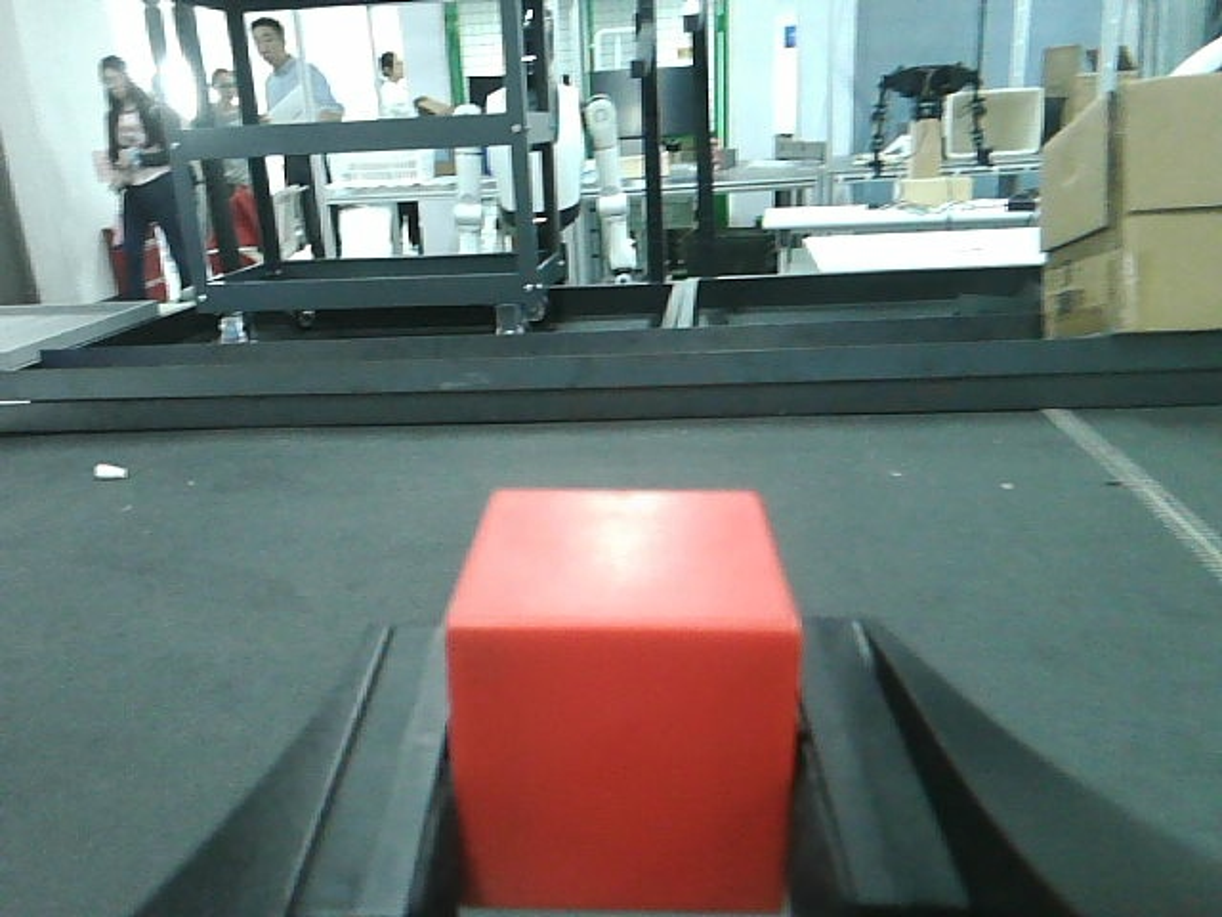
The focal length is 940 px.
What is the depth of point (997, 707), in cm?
54.9
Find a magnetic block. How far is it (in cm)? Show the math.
Position in the image: (625, 625)
Edges: (451, 701), (797, 701)
Apparent size = 797 - 451 = 346 px
Real size ≈ 3.1 cm
Depth = focal length × real size / apparent size = 940 × 3.1 / 346 = 8.4 cm
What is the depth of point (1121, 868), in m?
0.066
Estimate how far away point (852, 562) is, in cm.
72.2
